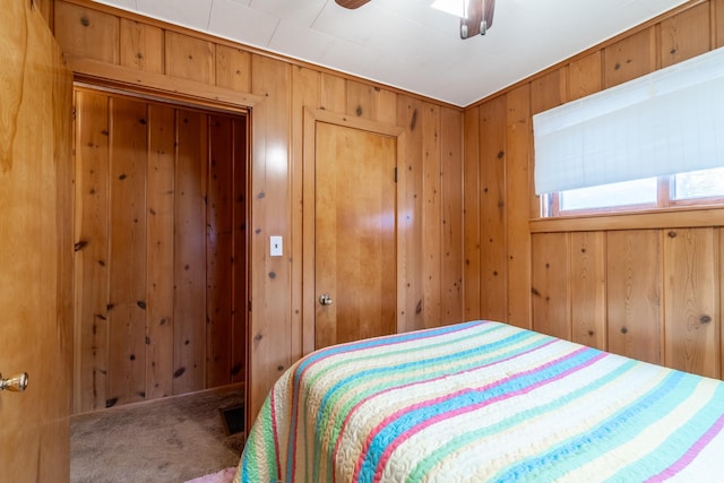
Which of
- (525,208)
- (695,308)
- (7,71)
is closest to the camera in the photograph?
(7,71)

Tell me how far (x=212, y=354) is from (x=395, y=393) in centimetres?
231

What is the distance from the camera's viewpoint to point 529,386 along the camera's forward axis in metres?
1.13

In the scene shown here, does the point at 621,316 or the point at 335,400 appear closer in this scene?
the point at 335,400

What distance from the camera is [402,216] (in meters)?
2.44

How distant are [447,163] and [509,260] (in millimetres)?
929

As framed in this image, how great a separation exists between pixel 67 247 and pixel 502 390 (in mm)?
1823

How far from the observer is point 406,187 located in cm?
247

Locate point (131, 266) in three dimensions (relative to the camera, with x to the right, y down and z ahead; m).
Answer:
(-1.80, 0.20, 2.53)

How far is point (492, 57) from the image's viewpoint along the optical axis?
6.56 feet

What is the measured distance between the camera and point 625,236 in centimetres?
178

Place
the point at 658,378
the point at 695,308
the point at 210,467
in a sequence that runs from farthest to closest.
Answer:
1. the point at 210,467
2. the point at 695,308
3. the point at 658,378

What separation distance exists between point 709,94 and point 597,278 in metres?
1.00

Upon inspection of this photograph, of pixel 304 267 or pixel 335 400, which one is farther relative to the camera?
pixel 304 267

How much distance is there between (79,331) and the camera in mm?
2365

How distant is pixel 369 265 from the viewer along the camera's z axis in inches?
90.9

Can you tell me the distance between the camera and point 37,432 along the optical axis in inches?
42.3

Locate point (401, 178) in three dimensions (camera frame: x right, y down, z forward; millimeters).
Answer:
(295, -479, 2436)

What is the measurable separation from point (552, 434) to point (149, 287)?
110 inches

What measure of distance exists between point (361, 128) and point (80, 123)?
6.83ft

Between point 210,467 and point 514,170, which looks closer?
point 210,467

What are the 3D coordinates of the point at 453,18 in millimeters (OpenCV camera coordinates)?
(461, -1127, 1631)

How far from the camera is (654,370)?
4.17ft
